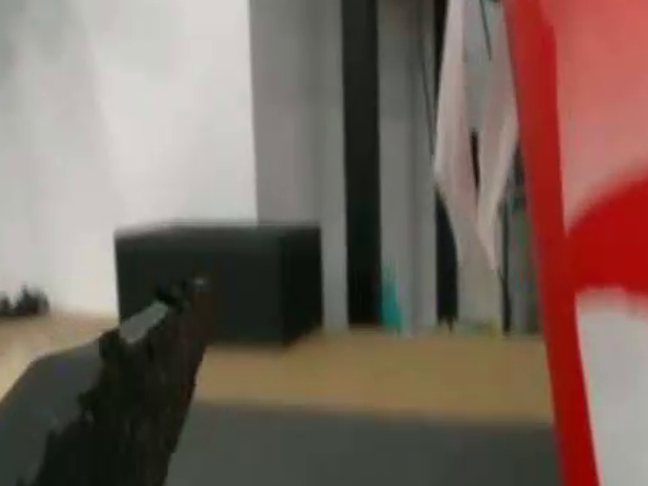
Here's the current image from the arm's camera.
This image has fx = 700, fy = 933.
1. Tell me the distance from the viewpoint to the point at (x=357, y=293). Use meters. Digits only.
0.99
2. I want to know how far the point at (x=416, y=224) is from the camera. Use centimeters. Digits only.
139
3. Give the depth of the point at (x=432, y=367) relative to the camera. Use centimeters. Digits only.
69
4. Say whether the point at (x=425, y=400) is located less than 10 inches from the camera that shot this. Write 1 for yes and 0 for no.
0
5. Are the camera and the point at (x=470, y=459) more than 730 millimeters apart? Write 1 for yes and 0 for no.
0
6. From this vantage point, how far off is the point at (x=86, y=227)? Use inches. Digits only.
39
